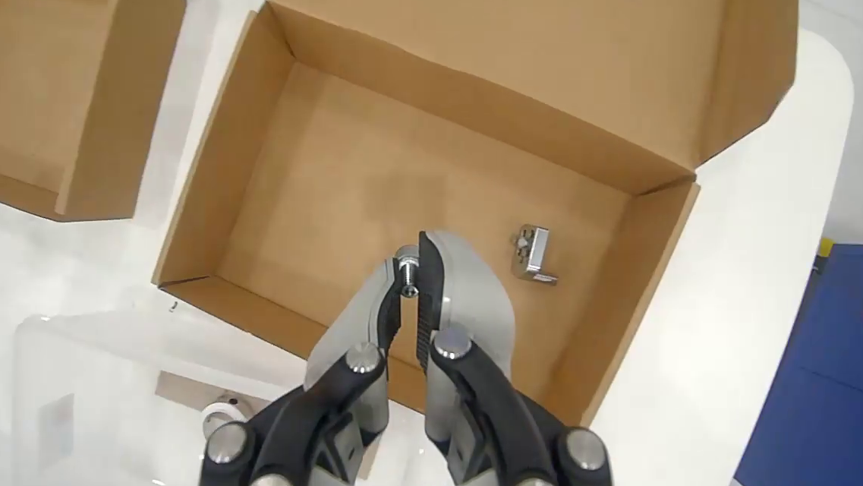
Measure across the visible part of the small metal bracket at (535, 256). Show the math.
Actual size ≈ 4.2 cm
Opposite edges: (535, 225), (535, 281)
Apparent size = 281 − 225 = 56 px
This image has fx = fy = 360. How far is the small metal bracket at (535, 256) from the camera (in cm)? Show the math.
Distance from the camera = focal length × actual size ÷ apparent size = 360 × 4.2 ÷ 56 = 27.0 cm
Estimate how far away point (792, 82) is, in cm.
18.2
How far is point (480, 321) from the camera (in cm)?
10.3
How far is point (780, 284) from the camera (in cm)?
28.6
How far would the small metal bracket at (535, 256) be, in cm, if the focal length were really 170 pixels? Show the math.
Distance from the camera = focal length × actual size ÷ apparent size = 170 × 4.2 ÷ 56 = 12.8 cm
